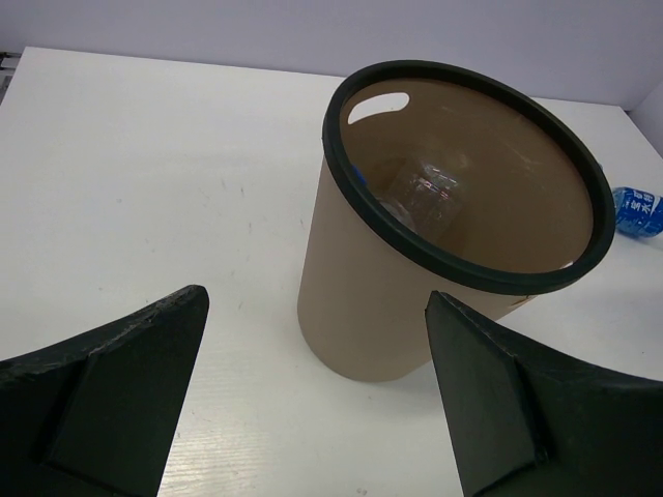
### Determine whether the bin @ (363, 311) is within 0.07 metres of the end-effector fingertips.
Nope

